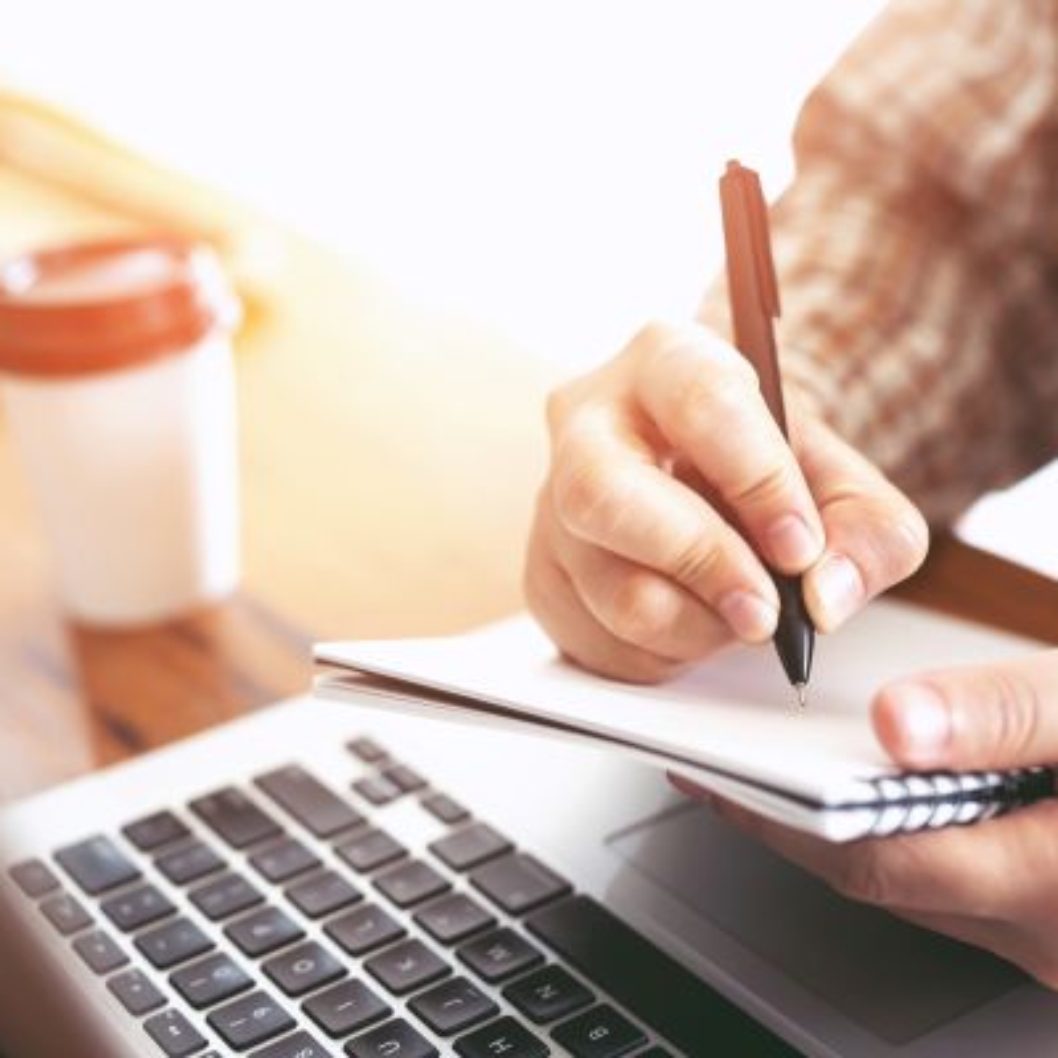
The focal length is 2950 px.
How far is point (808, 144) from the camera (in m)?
0.98
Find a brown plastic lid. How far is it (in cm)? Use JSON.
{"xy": [101, 305], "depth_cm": 85.4}
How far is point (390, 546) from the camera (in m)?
0.92
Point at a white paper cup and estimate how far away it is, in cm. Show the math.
Pixel: (122, 419)
Opposite edges: (88, 244), (160, 620)
Apparent span = sqrt((160 - 88)^2 + (620 - 244)^2) = 383 px
Physical span: about 11.3 cm
Depth = focal length * physical span / apparent span = 2950 * 11.3 / 383 = 87.0 cm
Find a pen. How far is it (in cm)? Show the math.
Pixel: (768, 374)
Opposite edges: (736, 162), (805, 702)
Apparent span = sqrt((805 - 736)^2 + (702 - 162)^2) = 544 px
Physical span: about 13.2 cm
Depth = focal length * physical span / apparent span = 2950 * 13.2 / 544 = 71.6 cm
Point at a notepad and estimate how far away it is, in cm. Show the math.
Pixel: (718, 712)
Opposite edges: (316, 654), (1051, 776)
Apparent span = sqrt((1051 - 316)^2 + (776 - 654)^2) = 745 px
Physical span: about 16.5 cm
Depth = focal length * physical span / apparent span = 2950 * 16.5 / 745 = 65.3 cm
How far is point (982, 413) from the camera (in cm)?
97.6
